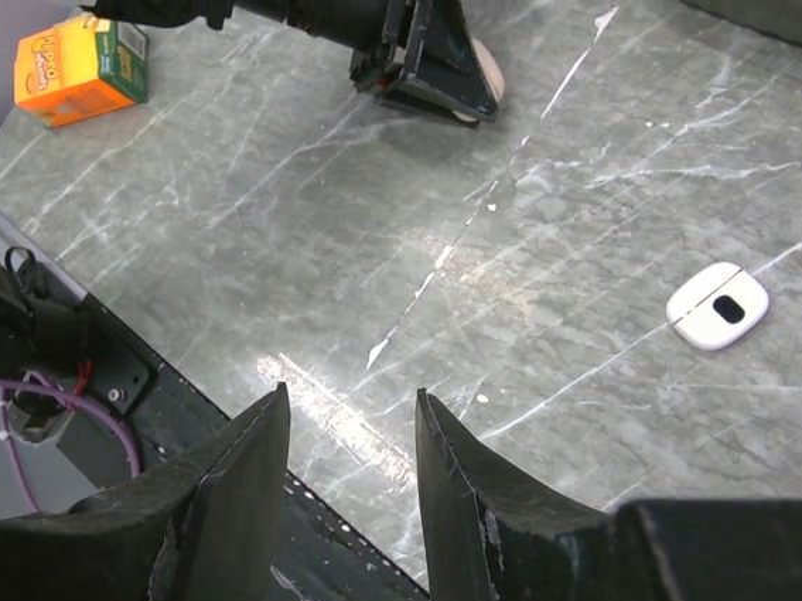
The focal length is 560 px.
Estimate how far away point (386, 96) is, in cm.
40.7
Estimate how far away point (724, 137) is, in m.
0.37
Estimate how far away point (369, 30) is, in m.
0.36
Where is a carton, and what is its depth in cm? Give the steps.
Location: (81, 69)
Edges: (15, 87), (148, 47)
Apparent size = √((148 - 15)² + (87 - 47)²) = 139 px
Physical size ≈ 13.2 cm
Depth = focal length · physical size / apparent size = 560 · 13.2 / 139 = 53.2 cm
